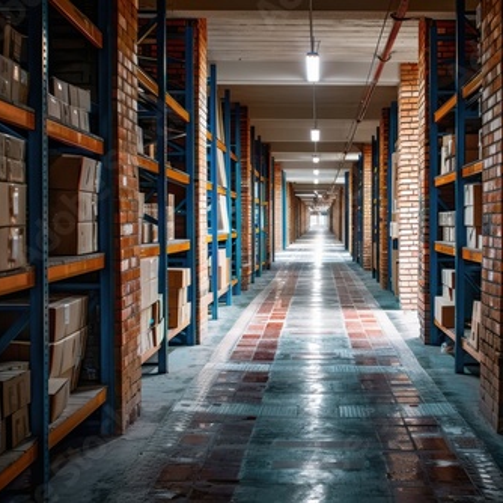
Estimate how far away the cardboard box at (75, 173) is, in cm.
389.8
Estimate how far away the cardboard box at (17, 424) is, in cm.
307.6
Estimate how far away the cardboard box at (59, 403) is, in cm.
357.1
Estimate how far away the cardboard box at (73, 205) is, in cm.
391.4
